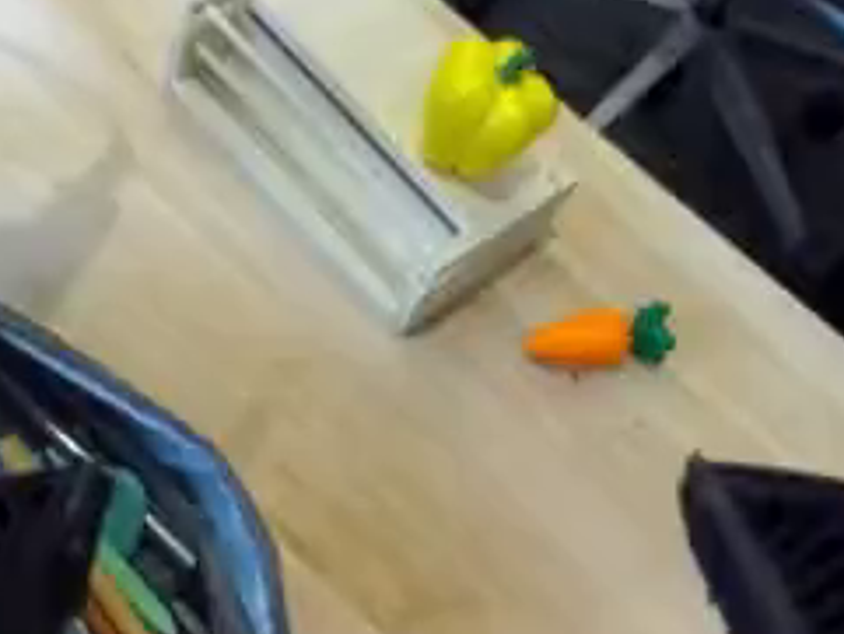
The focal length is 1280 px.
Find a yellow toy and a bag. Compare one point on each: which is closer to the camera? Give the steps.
Yellow toy: pixel (481, 106), depth ≈ 57.4 cm
Bag: pixel (243, 583), depth ≈ 47.7 cm
Comparison: 47.7 < 57.4
Answer: bag
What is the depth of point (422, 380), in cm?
62.7
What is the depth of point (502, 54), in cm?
58.3
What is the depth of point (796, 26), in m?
1.90
